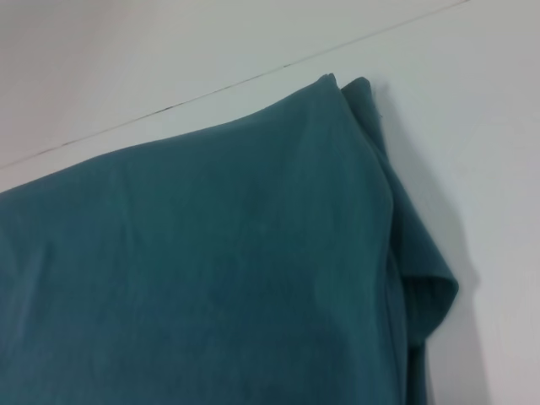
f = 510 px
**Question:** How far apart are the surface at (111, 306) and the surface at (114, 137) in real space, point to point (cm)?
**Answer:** 17.9 centimeters.

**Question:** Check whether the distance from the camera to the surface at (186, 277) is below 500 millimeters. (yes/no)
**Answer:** Yes.

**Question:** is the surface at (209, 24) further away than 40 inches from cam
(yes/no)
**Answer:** No.

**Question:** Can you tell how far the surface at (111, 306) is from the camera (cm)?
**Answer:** 32.6 centimeters.

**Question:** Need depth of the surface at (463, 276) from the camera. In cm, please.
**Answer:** 23.6 centimeters.

